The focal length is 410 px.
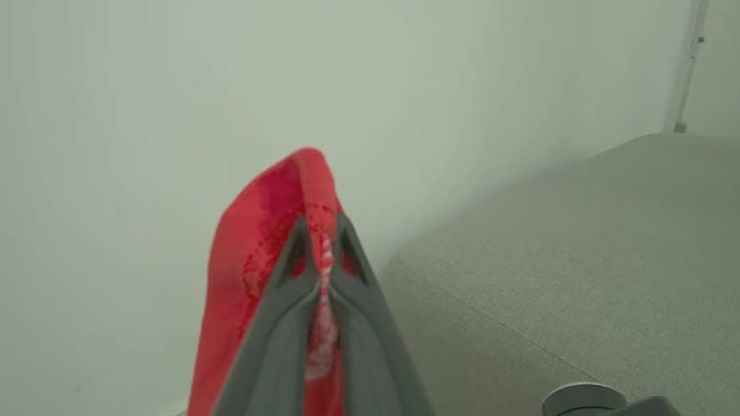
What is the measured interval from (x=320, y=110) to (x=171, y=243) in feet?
0.990

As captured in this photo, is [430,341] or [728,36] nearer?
[430,341]

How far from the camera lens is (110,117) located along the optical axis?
1.410 ft

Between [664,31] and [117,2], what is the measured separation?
1.317 m

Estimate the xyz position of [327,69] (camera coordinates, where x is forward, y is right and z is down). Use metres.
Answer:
(0.611, -0.065, -0.212)

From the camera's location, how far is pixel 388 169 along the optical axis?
77.1cm

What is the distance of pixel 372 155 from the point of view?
731mm

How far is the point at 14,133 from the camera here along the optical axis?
1.214 ft

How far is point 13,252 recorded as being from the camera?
403mm

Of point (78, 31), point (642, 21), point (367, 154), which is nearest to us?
point (78, 31)

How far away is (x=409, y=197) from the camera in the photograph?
0.827 m

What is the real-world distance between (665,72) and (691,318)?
1060 millimetres

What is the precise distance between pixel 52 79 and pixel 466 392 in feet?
2.008

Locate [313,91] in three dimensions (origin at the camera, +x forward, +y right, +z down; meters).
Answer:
(0.610, -0.086, -0.178)

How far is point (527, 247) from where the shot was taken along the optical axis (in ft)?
1.994

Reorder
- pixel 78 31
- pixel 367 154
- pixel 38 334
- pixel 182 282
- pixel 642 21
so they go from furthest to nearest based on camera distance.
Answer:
pixel 642 21 > pixel 367 154 > pixel 182 282 > pixel 38 334 > pixel 78 31

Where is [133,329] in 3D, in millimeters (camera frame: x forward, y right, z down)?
(535, -338, 176)

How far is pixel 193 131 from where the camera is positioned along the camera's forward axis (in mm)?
506

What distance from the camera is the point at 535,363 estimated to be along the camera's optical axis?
47.2cm

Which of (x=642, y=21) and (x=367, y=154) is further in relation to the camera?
(x=642, y=21)

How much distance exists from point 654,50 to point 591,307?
977 mm

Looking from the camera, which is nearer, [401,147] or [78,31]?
[78,31]

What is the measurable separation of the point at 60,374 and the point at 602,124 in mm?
1381
